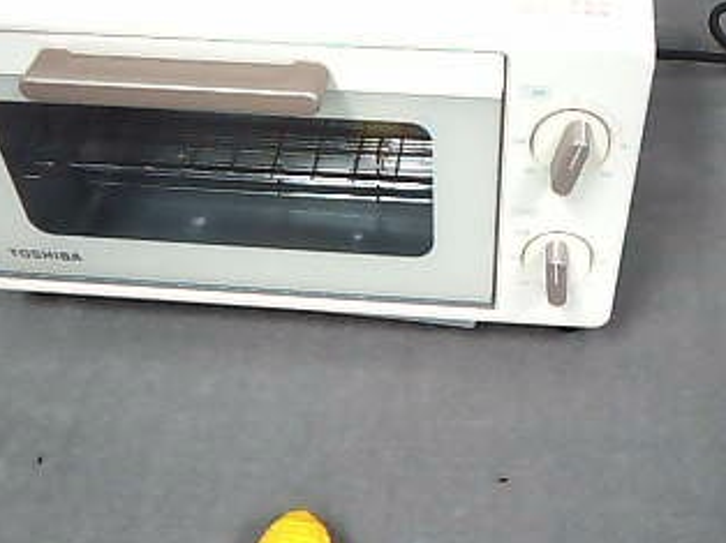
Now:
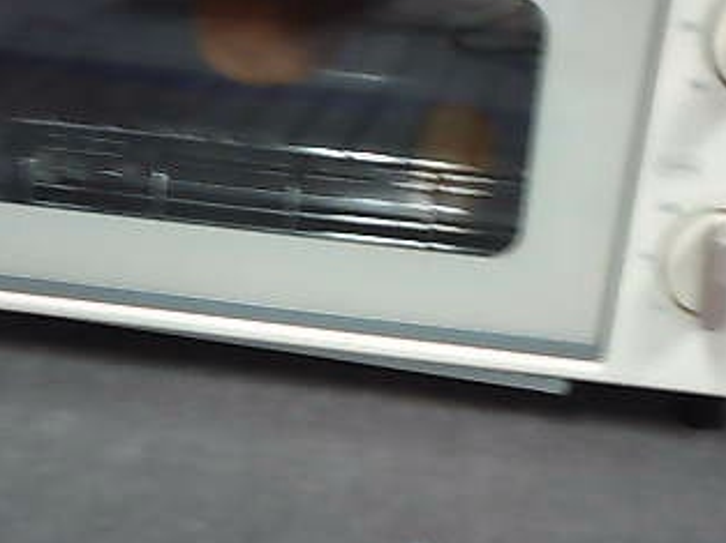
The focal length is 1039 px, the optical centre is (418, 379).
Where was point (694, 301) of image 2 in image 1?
[544, 283]
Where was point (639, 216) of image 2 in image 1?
[503, 237]
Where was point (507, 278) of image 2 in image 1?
[429, 268]
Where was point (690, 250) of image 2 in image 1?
[538, 255]
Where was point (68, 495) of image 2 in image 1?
[174, 428]
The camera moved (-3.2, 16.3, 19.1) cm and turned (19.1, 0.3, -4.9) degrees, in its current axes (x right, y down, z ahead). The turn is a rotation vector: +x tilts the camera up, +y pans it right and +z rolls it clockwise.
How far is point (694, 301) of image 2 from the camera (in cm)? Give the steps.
In image 1: (544, 283)
Lens distortion: small
With the camera's turn undone = (544, 283) rotated by (-19.1, -0.3, 4.9) degrees = (535, 646)
Parallax in y = 646 - 301 = 345 px
Pixels from centre = 646 - 379 = 267 px
Depth = (focal length * move down - pixels from centre * move ahead) / parallax = (1039 * 16.3 - 267 * 19.1) / 345 = (16935.7 - 5099.7) / 345 = 11836 / 345 = 34.3 cm
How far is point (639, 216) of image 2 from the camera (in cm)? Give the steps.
In image 1: (503, 237)
Lens distortion: small
With the camera's turn undone = (503, 237) rotated by (-19.1, -0.3, 4.9) degrees = (495, 594)
Parallax in y = 594 - 216 = 378 px
Pixels from centre = 594 - 379 = 215 px
Depth = (focal length * move down - pixels from centre * move ahead) / parallax = (1039 * 16.3 - 215 * 19.1) / 378 = (16935.7 - 4106.5) / 378 = 12829.2 / 378 = 33.9 cm
